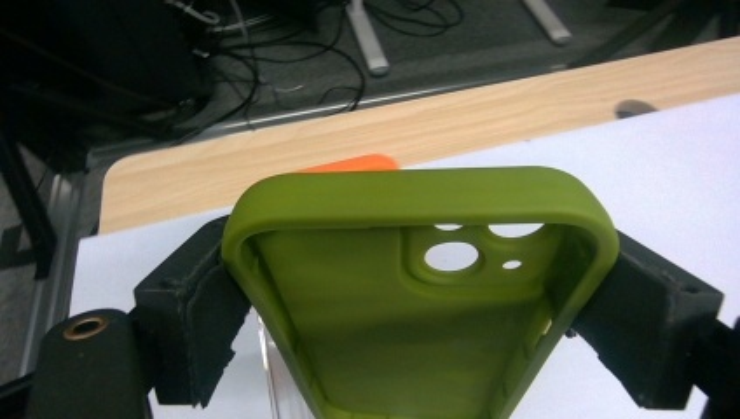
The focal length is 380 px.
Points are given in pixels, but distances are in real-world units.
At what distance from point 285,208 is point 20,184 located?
1.218 meters

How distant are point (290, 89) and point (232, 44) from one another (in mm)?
347

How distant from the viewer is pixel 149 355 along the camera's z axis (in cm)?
6.5

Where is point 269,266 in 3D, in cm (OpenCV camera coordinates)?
(-2.2, 1.2, 8.2)

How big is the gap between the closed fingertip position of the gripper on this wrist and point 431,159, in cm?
27.6

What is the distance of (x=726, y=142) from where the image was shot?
35.7 centimetres

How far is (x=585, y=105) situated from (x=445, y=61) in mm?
1091

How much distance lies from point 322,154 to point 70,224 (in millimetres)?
1069

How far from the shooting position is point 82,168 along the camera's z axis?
1183 mm

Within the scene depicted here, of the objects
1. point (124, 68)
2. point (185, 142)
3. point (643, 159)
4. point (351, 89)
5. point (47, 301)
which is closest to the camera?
point (643, 159)

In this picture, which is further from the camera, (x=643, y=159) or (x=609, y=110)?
(x=609, y=110)

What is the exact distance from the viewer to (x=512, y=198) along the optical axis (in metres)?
0.066

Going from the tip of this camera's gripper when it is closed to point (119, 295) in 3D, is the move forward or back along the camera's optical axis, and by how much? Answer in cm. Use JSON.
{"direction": "forward", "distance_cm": 17.6}

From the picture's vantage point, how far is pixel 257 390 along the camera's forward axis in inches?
10.24

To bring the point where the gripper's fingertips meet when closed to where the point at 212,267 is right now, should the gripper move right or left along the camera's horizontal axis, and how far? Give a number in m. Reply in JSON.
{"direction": "left", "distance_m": 0.040}

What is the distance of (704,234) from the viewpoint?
31.1 cm

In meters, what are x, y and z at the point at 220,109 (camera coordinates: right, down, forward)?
(-0.517, -0.348, 1.308)

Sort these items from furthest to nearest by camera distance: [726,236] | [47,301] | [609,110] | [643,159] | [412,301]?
[47,301]
[609,110]
[643,159]
[726,236]
[412,301]

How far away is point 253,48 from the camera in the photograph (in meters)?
1.457

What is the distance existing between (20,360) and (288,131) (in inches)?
39.79

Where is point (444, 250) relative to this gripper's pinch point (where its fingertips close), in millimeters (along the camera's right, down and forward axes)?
(50, 25, 192)

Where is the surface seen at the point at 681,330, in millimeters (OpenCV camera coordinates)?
(51, 20, 61)

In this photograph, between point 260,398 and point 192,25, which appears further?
point 192,25

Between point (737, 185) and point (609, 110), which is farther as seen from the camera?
point (609, 110)

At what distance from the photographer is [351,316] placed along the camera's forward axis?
0.310 feet

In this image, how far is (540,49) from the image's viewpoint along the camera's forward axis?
1442 millimetres

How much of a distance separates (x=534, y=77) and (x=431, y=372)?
41.2 centimetres
